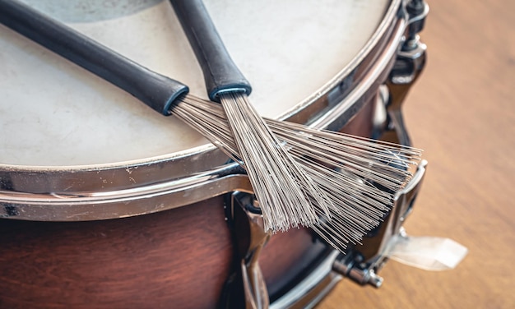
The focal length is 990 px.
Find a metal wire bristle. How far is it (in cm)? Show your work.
Location: (328, 168)
Opposite edges: (175, 106), (392, 200)
Apparent size = √((392 - 175)² + (200 - 106)²) = 236 px
True size ≈ 9.5 cm
Depth = focal length × true size / apparent size = 990 × 9.5 / 236 = 39.9 cm
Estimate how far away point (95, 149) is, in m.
0.404
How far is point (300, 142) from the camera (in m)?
0.399
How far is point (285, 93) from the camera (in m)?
0.426
